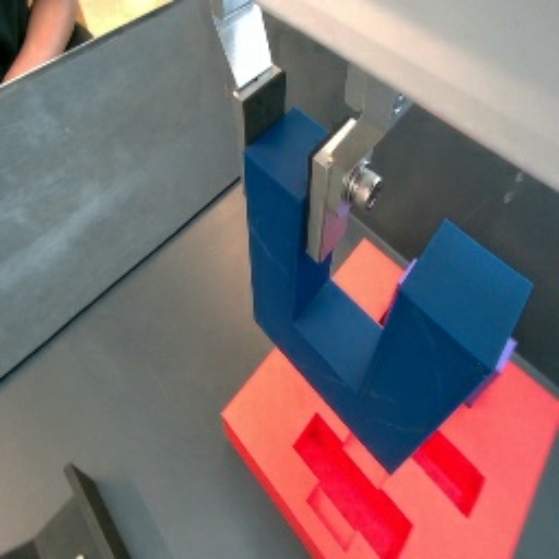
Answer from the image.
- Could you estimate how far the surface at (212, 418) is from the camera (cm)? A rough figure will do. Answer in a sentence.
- In this image, the depth of the surface at (212, 418) is roughly 37 centimetres.
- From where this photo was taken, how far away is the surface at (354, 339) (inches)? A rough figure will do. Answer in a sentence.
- In camera coordinates, the surface at (354, 339) has a depth of 7 inches.
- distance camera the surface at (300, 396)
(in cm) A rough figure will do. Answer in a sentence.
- The distance between the lens and the surface at (300, 396) is 32 centimetres.
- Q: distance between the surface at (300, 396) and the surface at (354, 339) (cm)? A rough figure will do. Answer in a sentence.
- The estimated distance from the surface at (354, 339) to the surface at (300, 396) is 16 centimetres.
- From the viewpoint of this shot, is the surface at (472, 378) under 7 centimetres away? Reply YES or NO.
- NO
